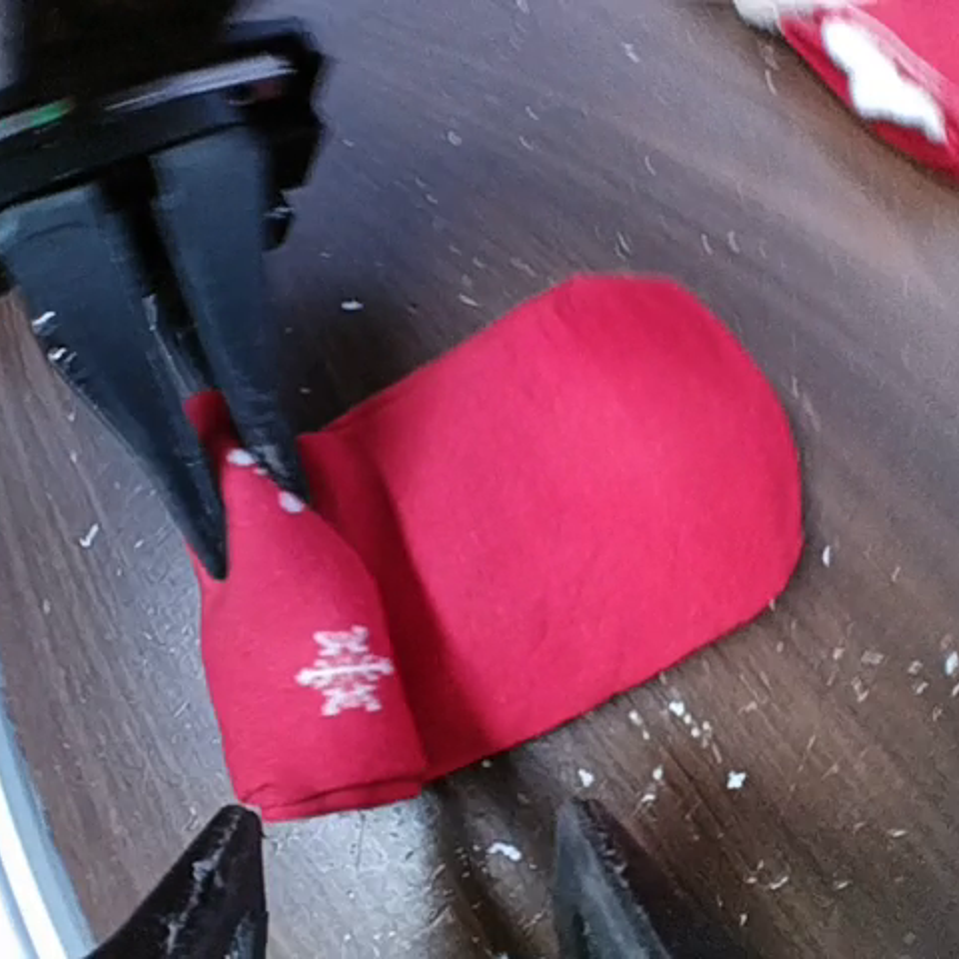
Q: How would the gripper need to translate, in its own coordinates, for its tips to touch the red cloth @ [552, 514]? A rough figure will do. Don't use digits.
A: right: three centimetres, up: three centimetres and forward: five centimetres
